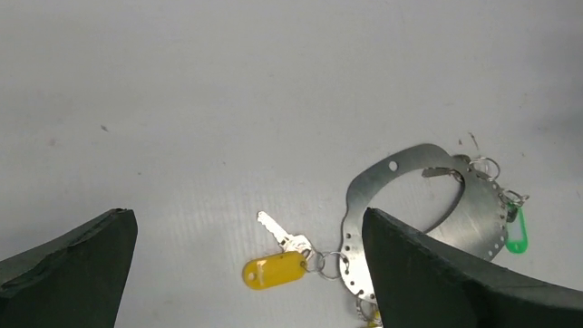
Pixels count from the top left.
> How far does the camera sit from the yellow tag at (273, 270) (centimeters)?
28.8 cm
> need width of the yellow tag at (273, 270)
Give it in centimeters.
2.2 cm
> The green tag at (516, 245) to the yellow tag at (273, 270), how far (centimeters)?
22.6 cm
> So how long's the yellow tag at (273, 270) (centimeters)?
4.8 cm
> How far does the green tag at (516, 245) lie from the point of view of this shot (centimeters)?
34.5 cm
